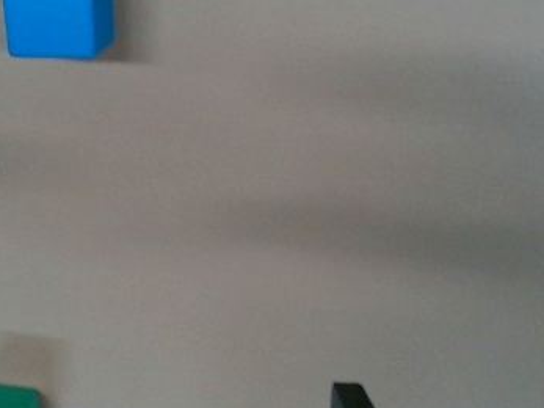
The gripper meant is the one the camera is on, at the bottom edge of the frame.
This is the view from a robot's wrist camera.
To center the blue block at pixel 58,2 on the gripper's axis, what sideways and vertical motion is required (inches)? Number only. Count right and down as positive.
-2.4, -5.2
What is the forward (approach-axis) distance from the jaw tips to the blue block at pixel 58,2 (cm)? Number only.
16.8
